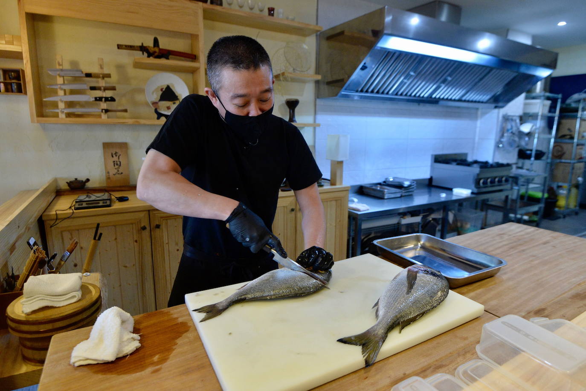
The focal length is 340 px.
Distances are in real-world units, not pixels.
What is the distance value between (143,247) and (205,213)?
4.81 ft

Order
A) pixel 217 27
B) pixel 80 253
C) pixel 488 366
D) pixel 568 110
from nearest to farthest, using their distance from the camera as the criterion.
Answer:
pixel 488 366
pixel 80 253
pixel 217 27
pixel 568 110

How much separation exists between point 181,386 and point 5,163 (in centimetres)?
269

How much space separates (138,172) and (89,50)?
1.02m

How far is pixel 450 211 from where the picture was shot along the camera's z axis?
13.1ft

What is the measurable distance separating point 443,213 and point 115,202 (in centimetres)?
328

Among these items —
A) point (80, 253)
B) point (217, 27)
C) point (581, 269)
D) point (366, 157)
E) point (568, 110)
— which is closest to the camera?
point (581, 269)

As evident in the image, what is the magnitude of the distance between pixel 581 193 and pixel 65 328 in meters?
8.51

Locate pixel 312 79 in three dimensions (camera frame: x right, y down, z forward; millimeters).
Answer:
(201, -1182, 3406)

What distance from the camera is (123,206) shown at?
7.66 ft

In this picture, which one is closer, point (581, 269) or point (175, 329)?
point (175, 329)

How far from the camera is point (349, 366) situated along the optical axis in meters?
0.85

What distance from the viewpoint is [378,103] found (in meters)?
4.02

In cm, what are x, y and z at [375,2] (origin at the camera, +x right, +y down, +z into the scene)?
(95, -222, 385)

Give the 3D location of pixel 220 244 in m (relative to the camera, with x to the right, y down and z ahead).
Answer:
(-0.33, 0.22, 1.51)

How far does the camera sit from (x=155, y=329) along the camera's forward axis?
3.28ft

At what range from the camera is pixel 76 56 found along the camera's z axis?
2.61 meters

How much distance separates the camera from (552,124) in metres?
6.38

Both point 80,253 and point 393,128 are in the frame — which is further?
point 393,128

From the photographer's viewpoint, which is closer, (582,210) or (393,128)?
(393,128)

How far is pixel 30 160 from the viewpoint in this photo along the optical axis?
2.60m

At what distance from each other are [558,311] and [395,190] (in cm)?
262

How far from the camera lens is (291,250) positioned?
3.08 meters
